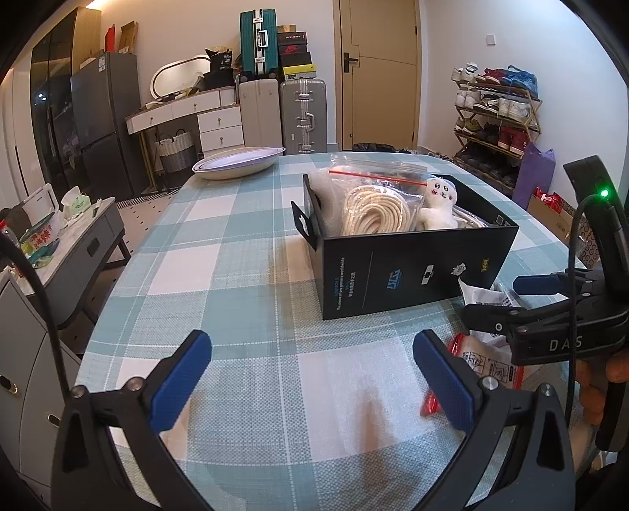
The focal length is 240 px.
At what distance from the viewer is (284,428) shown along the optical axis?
0.117 metres

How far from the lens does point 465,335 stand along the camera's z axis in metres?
0.139

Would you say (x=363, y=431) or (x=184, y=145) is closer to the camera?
(x=363, y=431)

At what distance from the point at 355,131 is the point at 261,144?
1045 millimetres

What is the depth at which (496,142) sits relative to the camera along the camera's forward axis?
108.2 centimetres

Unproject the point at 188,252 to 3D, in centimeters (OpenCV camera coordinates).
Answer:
(-14.6, -1.0, 25.6)

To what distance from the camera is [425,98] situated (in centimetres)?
193.6

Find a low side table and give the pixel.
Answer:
(79, 235)

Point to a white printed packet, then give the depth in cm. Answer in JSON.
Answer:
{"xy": [483, 298], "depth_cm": 16.7}

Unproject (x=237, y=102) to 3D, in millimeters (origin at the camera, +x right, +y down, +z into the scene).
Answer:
(-572, -1202, 1476)

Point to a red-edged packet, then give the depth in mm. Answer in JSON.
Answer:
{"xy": [488, 361], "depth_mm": 116}

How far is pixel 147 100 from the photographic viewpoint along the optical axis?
1513 millimetres

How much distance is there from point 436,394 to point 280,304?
0.466 feet

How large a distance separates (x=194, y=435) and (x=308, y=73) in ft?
6.814

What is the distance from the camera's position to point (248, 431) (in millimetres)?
114

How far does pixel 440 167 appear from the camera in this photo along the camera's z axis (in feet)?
1.717

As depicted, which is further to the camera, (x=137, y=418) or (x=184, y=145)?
(x=184, y=145)

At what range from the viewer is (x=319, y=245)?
0.500 ft

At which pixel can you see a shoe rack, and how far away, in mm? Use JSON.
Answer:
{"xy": [495, 117], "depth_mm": 985}

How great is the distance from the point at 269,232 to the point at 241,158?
1.083 ft

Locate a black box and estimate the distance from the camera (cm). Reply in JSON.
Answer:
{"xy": [413, 271], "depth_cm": 16.1}

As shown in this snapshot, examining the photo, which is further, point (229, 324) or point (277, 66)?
point (277, 66)

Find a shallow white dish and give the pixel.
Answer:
[240,161]
